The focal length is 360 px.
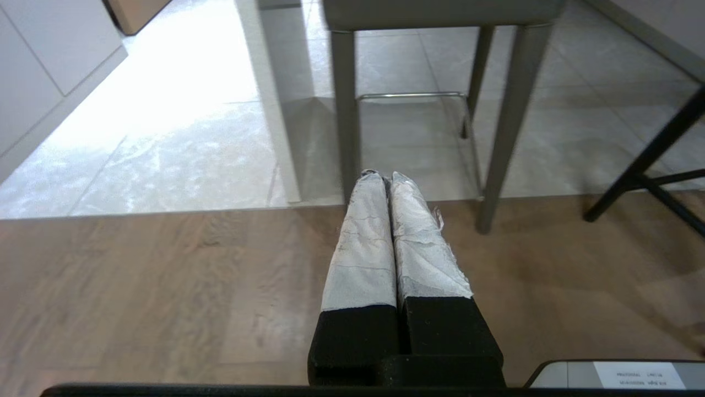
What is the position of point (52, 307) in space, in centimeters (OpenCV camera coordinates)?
(-72.4, 24.8, 85.2)

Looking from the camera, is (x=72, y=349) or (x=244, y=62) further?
(x=244, y=62)

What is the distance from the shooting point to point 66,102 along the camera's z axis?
56.66 inches

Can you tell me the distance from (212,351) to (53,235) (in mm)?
644

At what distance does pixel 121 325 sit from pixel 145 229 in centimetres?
28.5

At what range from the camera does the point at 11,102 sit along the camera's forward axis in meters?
1.224

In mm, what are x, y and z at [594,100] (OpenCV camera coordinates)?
(908, -394, 1349)

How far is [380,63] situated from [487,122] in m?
0.618

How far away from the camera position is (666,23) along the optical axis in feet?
4.801

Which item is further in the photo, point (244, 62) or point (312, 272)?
point (244, 62)

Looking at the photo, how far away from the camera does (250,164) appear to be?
1181 millimetres

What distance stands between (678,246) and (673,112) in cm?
66.0

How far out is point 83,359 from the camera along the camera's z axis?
2.500ft

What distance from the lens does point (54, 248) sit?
97.3 cm

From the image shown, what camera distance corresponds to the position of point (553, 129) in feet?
4.044

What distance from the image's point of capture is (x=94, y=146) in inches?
50.79

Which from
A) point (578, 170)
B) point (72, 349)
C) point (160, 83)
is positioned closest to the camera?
point (72, 349)

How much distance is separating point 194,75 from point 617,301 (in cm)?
176.3

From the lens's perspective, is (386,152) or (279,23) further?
(386,152)

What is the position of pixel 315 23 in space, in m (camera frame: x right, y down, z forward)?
(-0.216, -1.013, 2.006)

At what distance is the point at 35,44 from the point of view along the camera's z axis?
52.04 inches

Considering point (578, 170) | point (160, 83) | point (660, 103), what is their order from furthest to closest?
point (160, 83)
point (660, 103)
point (578, 170)

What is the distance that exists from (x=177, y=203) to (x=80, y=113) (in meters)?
0.796
